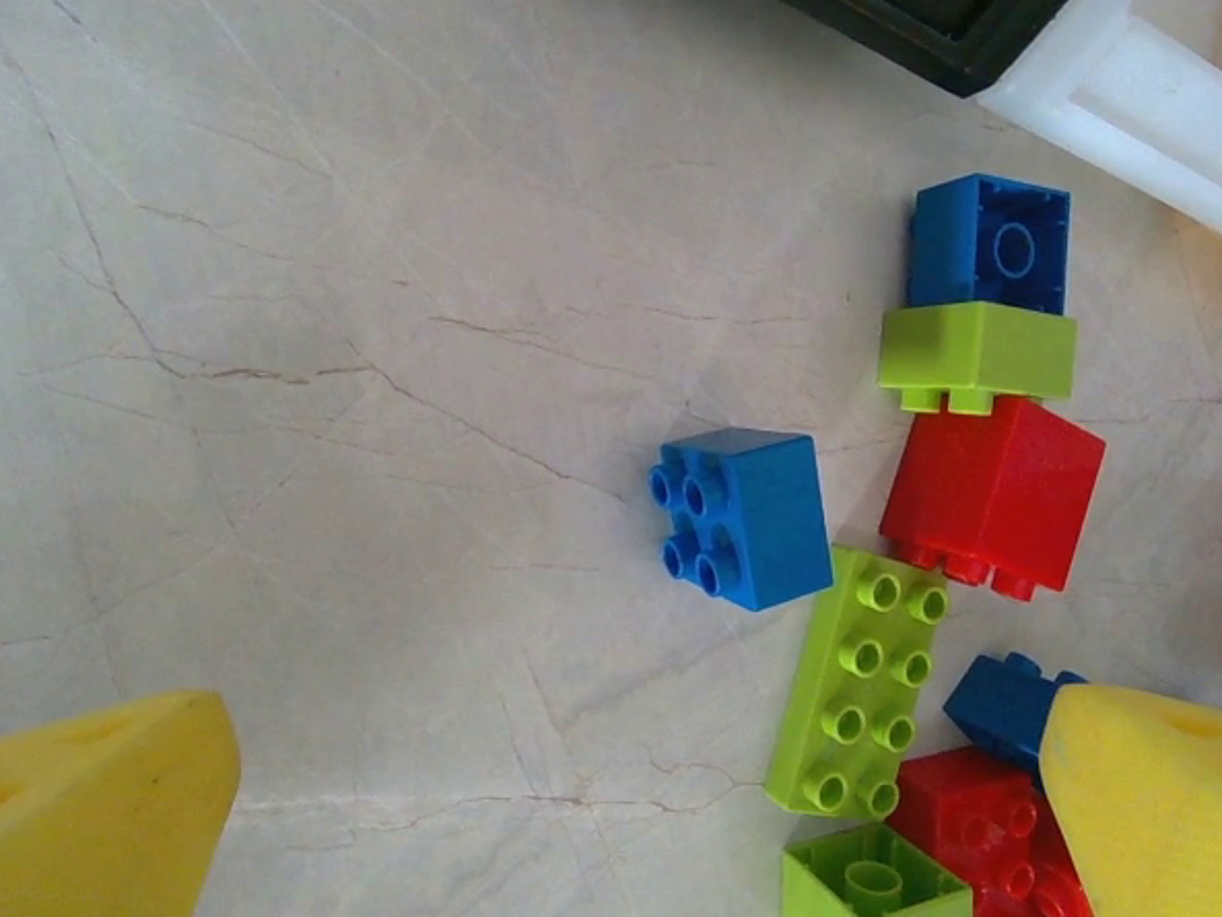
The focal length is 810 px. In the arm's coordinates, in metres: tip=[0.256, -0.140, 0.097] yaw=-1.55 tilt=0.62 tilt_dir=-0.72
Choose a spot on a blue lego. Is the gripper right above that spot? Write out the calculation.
Blue lego: at (988, 240)
Going straight down, the gripper lands at: (465, 595)
Gap right in the image ≈ 0.119 m
Gap up in the image ≈ 0.078 m
Image right, in the arm's axes = (cos(yaw), sin(yaw)) = (cos(-1.55), sin(-1.55)) = (0.021, -1.000)
Image up, in the arm's axes = (-sin(yaw), cos(yaw)) = (1.000, 0.021)
Move = gap right * image right + gap up * image up = 0.119 * (0.021, -1.000) + 0.078 * (1.000, 0.021) = (0.080, -0.117) m
New position = tip + move = (0.256, -0.140) + (0.080, -0.117) = (0.336, -0.257) m
Distance to move = sqrt(0.080^2 + (-0.117)^2) = 0.142 m
Lined up (within 0.02 m)? 0.142 >= 0.02, so no
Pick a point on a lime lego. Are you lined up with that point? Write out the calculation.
Lime lego: at (866, 681)
Going straight down, the gripper lands at: (465, 595)
Gap right in the image ≈ 0.094 m
Gap up in the image ≈ -0.028 m
Image right, in the arm's axes = (cos(yaw), sin(yaw)) = (cos(-1.55), sin(-1.55)) = (0.021, -1.000)
Image up, in the arm's axes = (-sin(yaw), cos(yaw)) = (1.000, 0.021)
Move = gap right * image right + gap up * image up = 0.094 * (0.021, -1.000) + (-0.028) * (1.000, 0.021) = (-0.026, -0.095) m
New position = tip + move = (0.256, -0.140) + (-0.026, -0.095) = (0.230, -0.235) m
Distance to move = sqrt((-0.026)^2 + (-0.095)^2) = 0.098 m
Lined up (within 0.02 m)? 0.098 >= 0.02, so no
